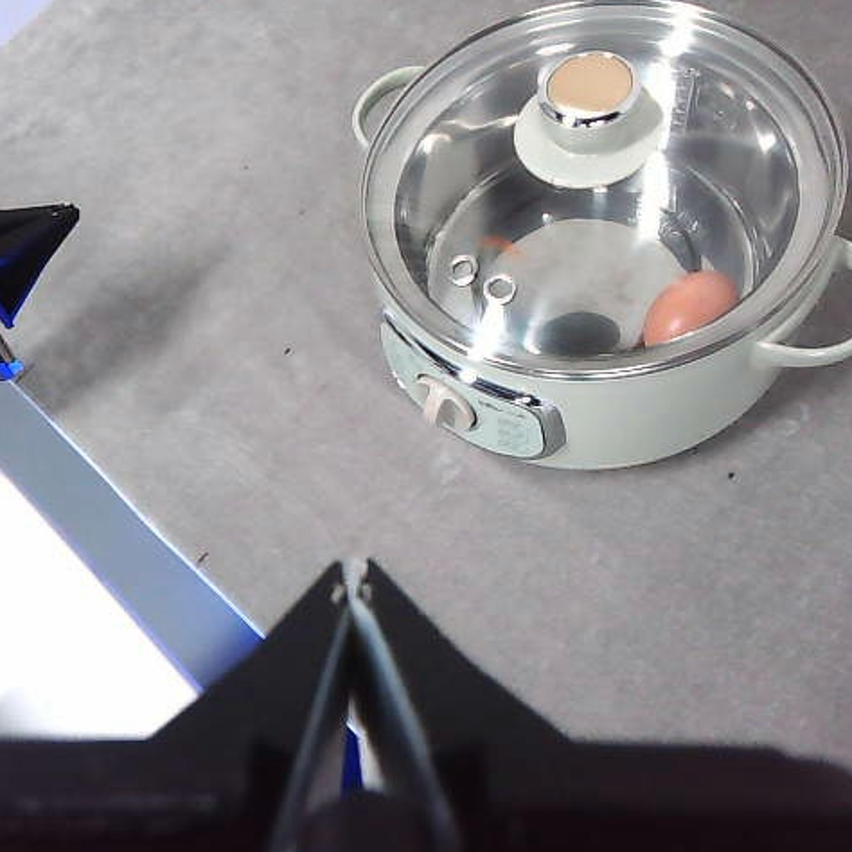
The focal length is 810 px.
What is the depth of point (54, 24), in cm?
80.0
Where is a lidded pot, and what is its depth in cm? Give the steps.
Location: (630, 403)
Edges: (382, 303), (847, 153)
Size in the image = sqrt((847 - 382)^2 + (303 - 153)^2) = 489 px
True size: about 23.5 cm
Distance from the camera = focal length * true size / size in the image = 810 * 23.5 / 489 = 38.9 cm
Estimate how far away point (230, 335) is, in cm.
59.9
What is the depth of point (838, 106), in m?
0.56
